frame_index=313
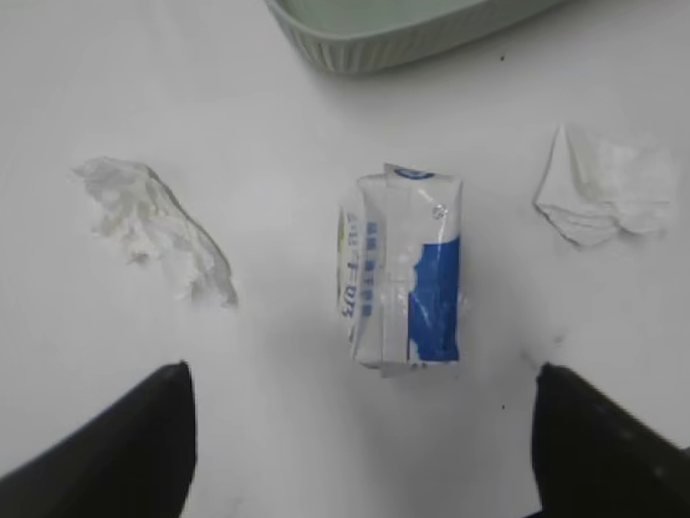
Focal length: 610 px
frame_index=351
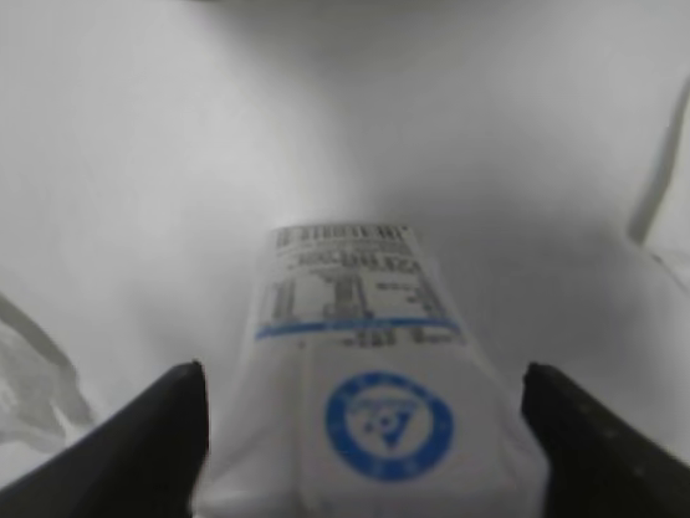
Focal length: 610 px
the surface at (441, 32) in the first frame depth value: 0.24 m.
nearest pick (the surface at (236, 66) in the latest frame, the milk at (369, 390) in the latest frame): The milk at (369, 390) in the latest frame.
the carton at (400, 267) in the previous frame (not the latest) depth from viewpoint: 0.21 m.
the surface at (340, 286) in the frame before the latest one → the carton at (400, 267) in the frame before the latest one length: 0.10 m.
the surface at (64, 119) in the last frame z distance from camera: 0.16 m.
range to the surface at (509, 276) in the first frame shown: 0.31 m.
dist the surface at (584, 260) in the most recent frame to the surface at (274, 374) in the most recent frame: 0.12 m.
